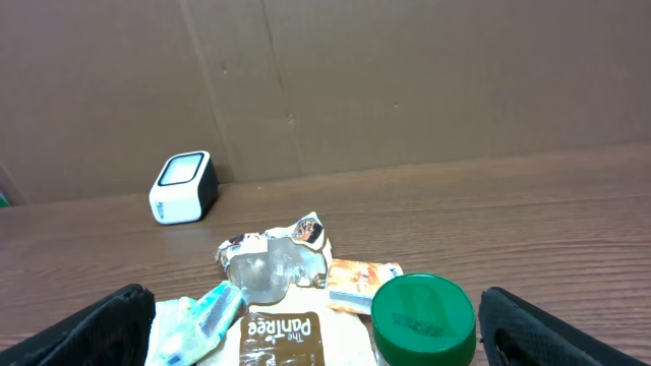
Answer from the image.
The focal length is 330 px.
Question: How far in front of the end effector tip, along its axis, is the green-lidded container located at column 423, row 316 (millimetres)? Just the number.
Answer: 83

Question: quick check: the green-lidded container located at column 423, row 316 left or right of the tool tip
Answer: right

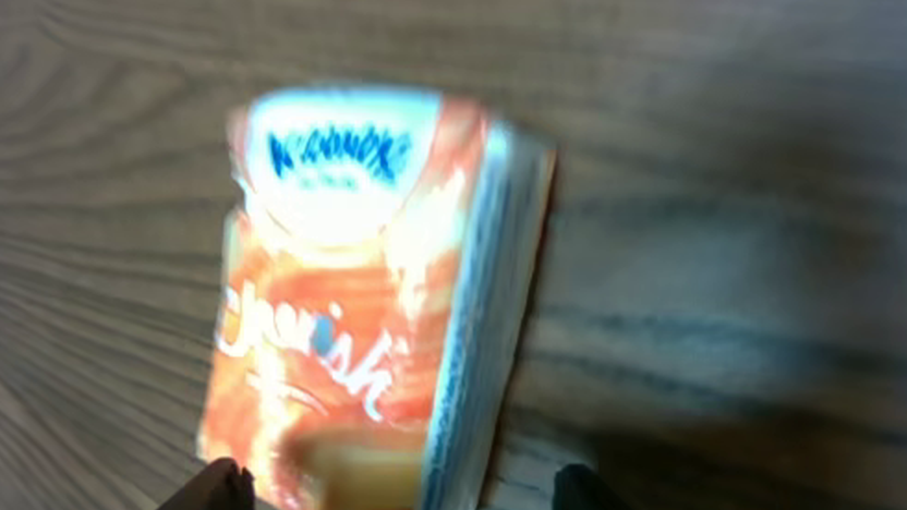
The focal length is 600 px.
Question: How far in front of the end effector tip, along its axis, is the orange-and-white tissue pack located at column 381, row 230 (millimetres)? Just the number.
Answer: 15

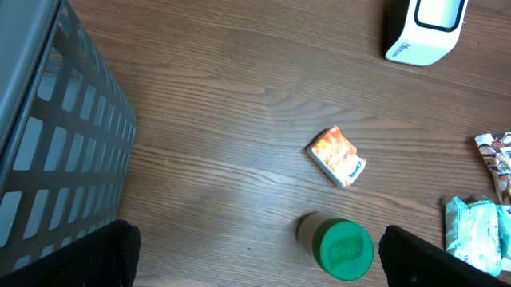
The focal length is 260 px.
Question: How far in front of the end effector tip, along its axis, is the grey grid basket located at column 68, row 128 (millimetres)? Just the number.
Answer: 72

